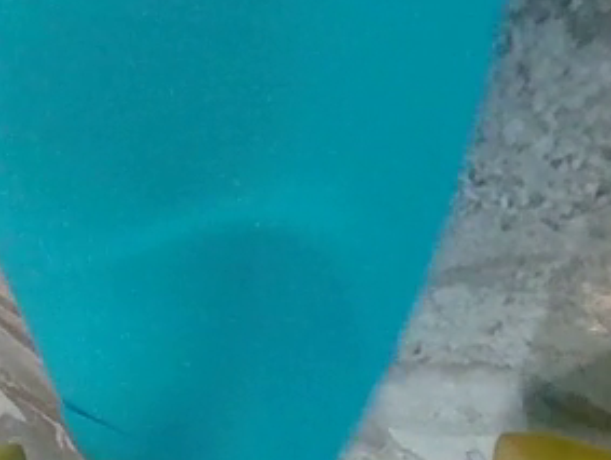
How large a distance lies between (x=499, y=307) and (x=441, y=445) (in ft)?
0.09

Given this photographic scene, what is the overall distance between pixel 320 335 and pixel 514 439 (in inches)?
0.99

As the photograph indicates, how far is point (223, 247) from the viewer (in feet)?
0.34

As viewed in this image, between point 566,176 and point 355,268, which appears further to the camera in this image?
point 355,268

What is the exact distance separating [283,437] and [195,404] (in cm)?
1.5

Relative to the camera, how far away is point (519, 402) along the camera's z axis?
0.09m

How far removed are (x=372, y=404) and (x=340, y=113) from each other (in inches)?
1.68

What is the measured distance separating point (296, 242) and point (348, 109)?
0.066ft

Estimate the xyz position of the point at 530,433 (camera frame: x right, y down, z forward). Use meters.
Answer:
(0.024, 0.022, 0.094)

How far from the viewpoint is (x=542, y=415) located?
92 millimetres

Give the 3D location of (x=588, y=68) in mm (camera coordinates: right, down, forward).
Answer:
(22, -13, 67)

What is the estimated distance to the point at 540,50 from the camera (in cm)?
6.8

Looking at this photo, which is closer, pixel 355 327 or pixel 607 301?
pixel 607 301

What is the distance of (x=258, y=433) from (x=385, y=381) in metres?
0.03

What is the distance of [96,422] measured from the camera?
0.15m

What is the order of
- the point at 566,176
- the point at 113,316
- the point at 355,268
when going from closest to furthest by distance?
1. the point at 566,176
2. the point at 355,268
3. the point at 113,316

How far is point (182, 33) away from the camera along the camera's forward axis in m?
0.09

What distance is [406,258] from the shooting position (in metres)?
0.09

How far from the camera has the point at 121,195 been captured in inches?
4.34

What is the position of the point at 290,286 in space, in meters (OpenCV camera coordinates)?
(-0.002, 0.006, 0.101)

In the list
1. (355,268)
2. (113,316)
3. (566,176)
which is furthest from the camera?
(113,316)

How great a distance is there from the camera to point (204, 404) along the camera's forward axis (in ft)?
0.41

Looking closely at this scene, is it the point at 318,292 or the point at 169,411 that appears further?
the point at 169,411
